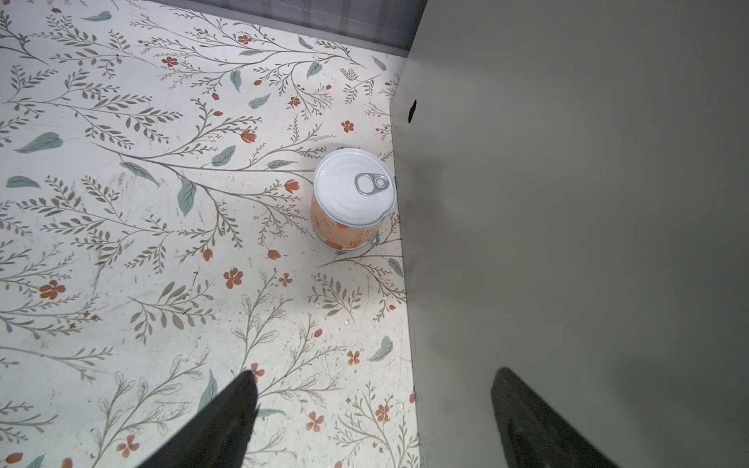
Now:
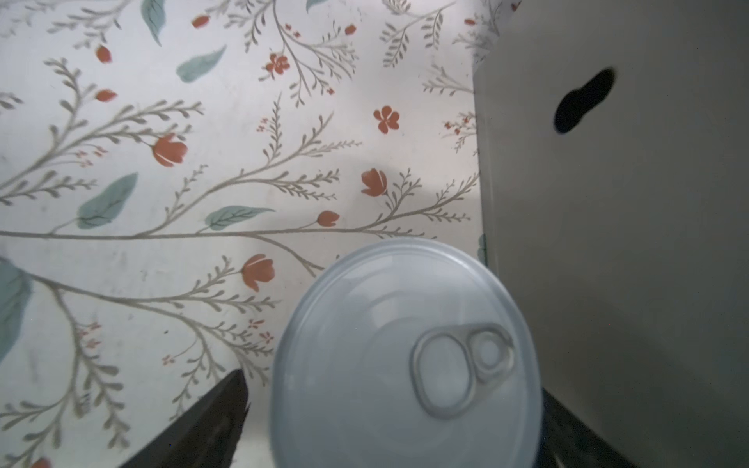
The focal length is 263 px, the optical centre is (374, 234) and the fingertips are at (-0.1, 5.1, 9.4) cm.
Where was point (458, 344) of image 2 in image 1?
[369, 178]
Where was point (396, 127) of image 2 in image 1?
[352, 129]
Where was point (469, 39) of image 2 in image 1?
[387, 91]
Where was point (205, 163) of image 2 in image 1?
[265, 142]
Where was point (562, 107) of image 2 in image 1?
[409, 114]
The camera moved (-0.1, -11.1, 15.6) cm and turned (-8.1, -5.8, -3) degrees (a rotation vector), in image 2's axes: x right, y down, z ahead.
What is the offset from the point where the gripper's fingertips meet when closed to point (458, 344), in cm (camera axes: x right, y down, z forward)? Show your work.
In image 1: (369, 178)
Lens distortion: small, but non-square pixels can throw off triangulation
Depth by eye ≈ 7.6 cm
Right of the camera ≈ 2.4 cm
Down from the camera ≈ 3.0 cm
From the fingertips = (right, down, depth) - fingertips = (2.4, 3.0, 7.6) - (-0.1, 5.1, 9.4) = (2.5, -2.1, -1.8) cm
Between the fingers? no
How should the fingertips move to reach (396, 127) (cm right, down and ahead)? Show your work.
In image 1: (352, 129)
Lens distortion: small, but non-square pixels can throw off triangulation
Depth by eye ≈ 15.9 cm
Right of the camera ≈ 1.3 cm
Down from the camera ≈ -6.1 cm
From the fingertips = (right, down, depth) - fingertips = (1.3, -6.1, 15.9) - (-0.1, 5.1, 9.4) = (1.4, -11.2, 6.5) cm
Between the fingers? no
